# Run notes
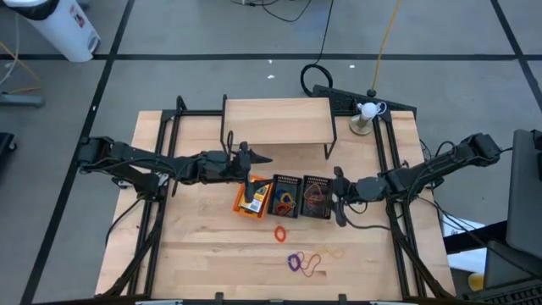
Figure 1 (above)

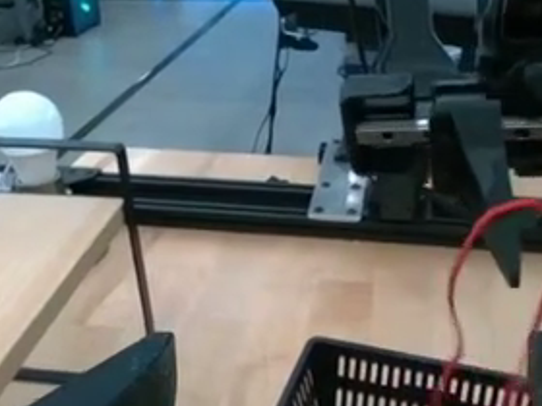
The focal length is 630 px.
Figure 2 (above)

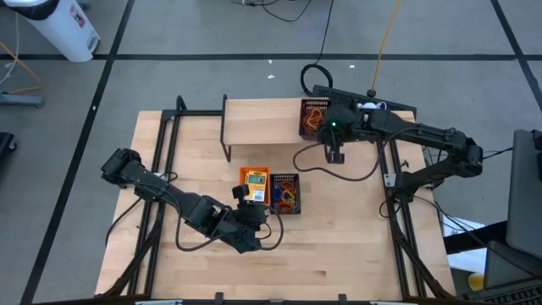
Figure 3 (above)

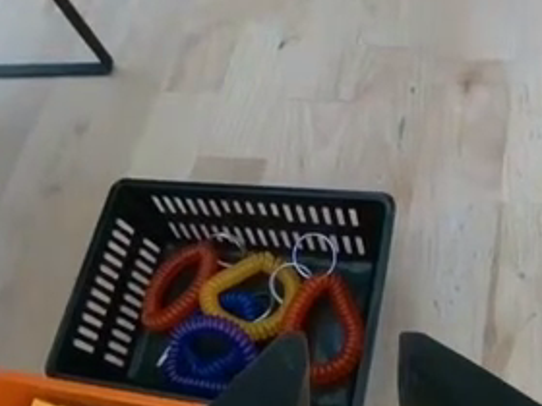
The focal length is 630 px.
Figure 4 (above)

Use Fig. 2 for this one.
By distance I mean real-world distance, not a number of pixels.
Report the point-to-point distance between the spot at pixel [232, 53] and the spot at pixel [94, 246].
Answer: approximately 4017 millimetres
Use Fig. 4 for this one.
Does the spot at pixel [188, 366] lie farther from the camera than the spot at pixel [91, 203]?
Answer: no
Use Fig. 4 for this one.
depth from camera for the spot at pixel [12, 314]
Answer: approximately 392 millimetres
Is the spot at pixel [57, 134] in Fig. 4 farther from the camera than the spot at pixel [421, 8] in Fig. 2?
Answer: no
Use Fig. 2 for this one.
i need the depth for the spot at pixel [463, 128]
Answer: approximately 260 millimetres
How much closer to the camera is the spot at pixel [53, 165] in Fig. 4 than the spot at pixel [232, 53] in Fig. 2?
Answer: 3769 millimetres
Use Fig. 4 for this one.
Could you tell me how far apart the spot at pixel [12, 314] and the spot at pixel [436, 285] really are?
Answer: approximately 259 millimetres
